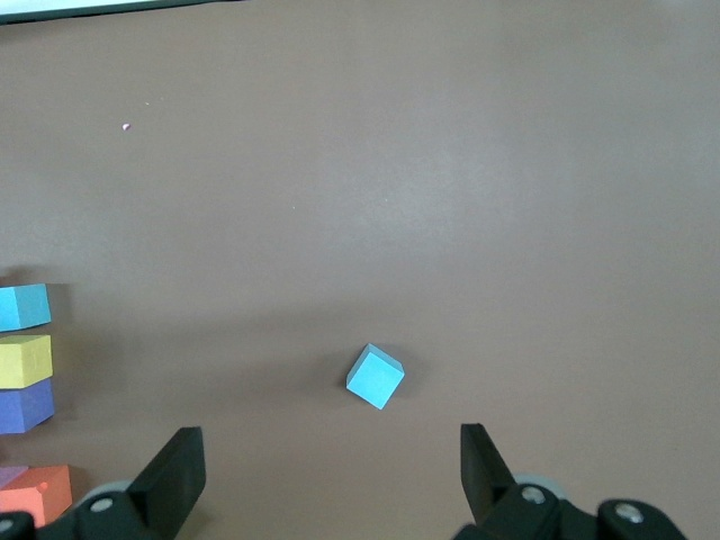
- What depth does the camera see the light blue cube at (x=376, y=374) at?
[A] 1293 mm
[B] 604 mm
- B
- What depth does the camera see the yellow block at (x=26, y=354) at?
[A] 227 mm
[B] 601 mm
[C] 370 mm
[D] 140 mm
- B
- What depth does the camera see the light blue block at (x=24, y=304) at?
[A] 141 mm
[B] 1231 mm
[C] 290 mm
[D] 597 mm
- D
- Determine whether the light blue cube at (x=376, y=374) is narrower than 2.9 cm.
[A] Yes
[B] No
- B
